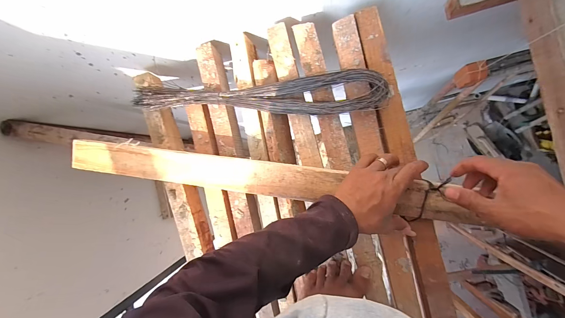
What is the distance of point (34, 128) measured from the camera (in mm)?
648

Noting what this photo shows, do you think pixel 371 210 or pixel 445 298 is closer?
pixel 371 210

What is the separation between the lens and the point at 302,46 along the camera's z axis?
1.534 feet

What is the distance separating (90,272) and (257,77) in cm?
89.2

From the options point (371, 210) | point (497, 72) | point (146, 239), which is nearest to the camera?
point (371, 210)

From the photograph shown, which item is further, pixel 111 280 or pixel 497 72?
pixel 497 72

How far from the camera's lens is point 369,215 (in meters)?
0.358

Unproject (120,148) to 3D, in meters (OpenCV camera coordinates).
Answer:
(-0.302, -0.020, 0.478)

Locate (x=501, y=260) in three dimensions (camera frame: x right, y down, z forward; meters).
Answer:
(1.698, 0.790, 1.994)

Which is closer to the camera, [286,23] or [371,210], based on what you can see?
[371,210]

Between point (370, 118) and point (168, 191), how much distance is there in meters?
0.407

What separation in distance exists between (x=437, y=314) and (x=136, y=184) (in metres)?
1.042

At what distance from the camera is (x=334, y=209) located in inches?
13.67

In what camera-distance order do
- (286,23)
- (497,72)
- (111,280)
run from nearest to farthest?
(286,23)
(111,280)
(497,72)

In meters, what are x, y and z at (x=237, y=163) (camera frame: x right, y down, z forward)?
(-0.078, 0.007, 0.451)

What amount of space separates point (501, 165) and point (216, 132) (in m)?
0.437

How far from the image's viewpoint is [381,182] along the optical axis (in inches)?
14.25

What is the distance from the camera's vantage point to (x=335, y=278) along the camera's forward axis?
0.450 meters

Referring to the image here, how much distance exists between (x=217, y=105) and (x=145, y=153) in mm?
160

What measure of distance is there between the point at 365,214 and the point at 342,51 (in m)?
0.282

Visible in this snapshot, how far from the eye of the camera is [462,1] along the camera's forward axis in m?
0.529

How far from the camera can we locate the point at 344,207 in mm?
355

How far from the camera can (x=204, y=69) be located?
503mm
